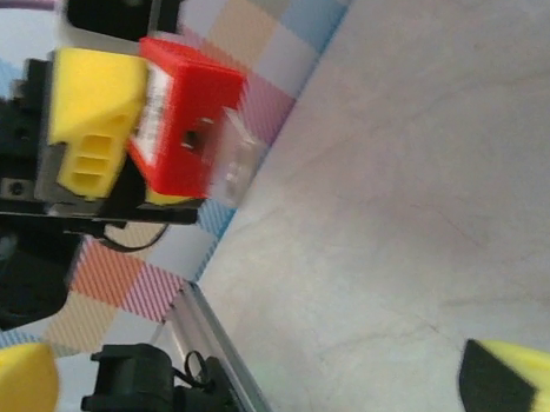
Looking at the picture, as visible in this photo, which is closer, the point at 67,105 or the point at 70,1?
the point at 67,105

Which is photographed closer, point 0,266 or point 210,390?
point 0,266

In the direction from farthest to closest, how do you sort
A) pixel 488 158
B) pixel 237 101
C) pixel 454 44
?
pixel 454 44 → pixel 488 158 → pixel 237 101

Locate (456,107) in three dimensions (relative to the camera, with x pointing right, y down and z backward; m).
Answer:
(0.163, -0.089, -0.420)

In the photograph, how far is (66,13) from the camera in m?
0.201

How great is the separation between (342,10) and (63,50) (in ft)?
2.284

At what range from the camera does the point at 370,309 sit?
398 mm

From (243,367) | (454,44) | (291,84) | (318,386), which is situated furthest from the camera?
(291,84)

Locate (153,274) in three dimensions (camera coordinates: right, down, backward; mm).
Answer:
(-196, 111, -742)

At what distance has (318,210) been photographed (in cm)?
53.2

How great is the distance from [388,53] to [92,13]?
42.6cm

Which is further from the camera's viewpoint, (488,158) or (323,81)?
(323,81)

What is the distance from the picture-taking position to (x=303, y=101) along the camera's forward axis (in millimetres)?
695

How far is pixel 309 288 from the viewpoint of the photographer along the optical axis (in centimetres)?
48.0

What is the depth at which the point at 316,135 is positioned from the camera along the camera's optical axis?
24.09 inches

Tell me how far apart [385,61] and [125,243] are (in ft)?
1.506

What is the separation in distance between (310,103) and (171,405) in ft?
1.449

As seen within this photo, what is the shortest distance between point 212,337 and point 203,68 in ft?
1.693

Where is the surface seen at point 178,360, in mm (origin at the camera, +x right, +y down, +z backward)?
(-135, 216, -647)

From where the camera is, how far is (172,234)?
73.8 centimetres

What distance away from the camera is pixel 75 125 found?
14.2 centimetres

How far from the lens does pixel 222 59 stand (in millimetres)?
703

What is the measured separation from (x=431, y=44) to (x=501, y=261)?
0.274m
